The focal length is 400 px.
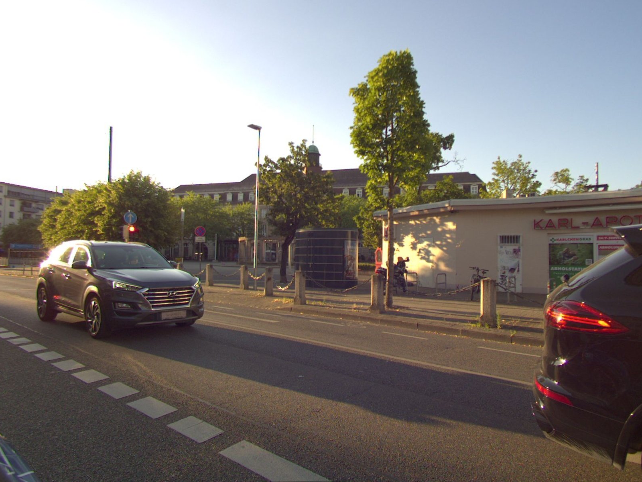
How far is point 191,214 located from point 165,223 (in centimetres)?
5049

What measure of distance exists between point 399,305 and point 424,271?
8.18 meters

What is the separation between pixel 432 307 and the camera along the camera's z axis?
11982mm

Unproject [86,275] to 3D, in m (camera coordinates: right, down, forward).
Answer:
(-4.24, 0.61, 7.12)

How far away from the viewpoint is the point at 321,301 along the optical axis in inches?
527

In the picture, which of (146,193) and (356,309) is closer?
(356,309)

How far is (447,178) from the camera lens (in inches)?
1158

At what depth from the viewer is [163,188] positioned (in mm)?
30092

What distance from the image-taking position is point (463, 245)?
18.3 metres

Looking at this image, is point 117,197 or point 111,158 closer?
point 117,197

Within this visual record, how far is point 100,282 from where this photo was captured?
6613 mm

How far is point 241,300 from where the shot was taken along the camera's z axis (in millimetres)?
14272

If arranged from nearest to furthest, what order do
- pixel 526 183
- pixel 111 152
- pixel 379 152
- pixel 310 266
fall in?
pixel 379 152
pixel 310 266
pixel 111 152
pixel 526 183

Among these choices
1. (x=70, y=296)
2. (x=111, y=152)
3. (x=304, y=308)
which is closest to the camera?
(x=70, y=296)

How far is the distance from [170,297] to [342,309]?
224 inches

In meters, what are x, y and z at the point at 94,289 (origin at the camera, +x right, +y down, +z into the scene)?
(-3.66, 0.76, 6.36)

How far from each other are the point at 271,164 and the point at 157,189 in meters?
12.3

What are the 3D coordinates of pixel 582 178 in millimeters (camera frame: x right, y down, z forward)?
(24615, -5699, 38272)

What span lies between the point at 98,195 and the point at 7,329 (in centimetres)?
2684

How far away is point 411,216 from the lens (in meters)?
20.9

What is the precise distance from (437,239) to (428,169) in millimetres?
8130

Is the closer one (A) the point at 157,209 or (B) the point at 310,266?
(B) the point at 310,266

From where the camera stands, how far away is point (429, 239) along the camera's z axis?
65.0ft
